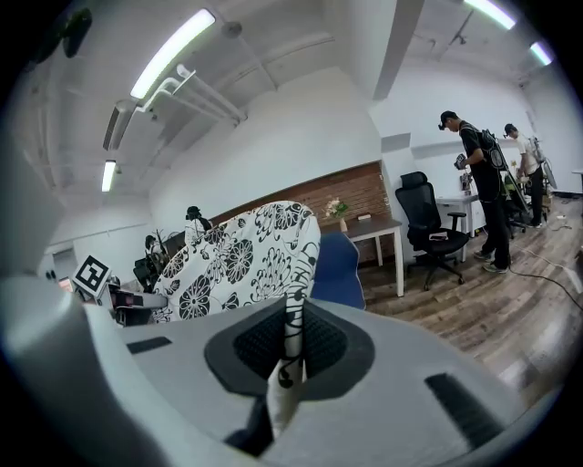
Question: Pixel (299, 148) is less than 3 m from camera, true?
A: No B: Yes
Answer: B

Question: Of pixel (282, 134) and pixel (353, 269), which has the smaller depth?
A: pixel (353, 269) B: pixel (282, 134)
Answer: A

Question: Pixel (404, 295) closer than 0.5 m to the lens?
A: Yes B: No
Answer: B

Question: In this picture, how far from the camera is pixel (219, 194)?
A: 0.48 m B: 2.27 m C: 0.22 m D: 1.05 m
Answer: B

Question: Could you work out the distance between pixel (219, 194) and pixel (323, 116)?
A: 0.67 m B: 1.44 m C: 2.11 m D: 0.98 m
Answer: C

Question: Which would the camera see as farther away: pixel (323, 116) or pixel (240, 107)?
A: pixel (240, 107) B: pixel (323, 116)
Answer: A

